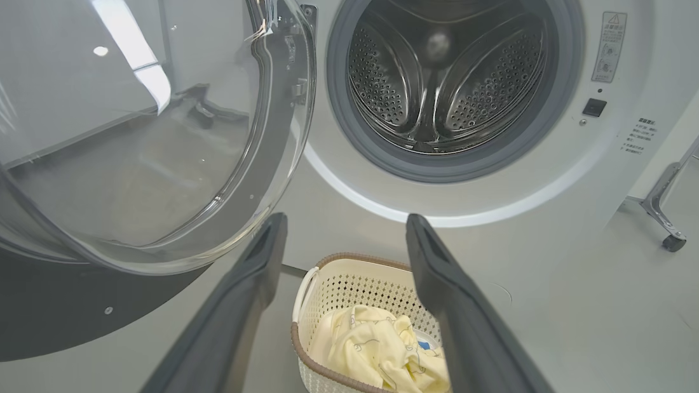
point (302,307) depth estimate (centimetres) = 49.7
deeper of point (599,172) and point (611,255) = point (611,255)
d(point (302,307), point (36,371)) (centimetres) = 44.3
